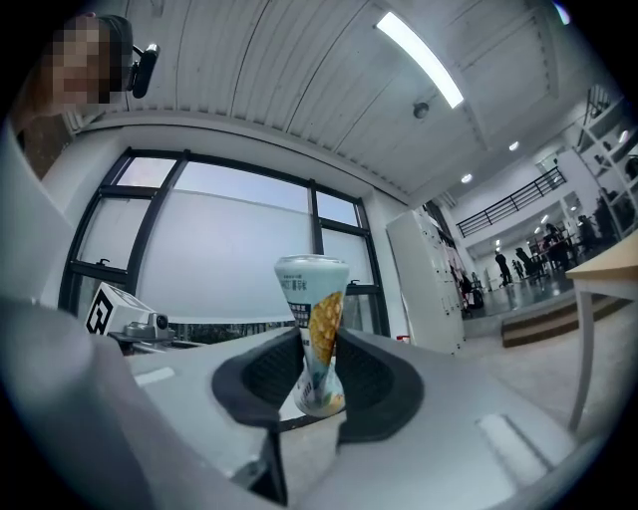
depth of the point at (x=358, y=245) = 2.03 metres.
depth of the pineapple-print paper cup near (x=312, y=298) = 0.08 metres.
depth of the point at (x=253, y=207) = 1.50 metres.
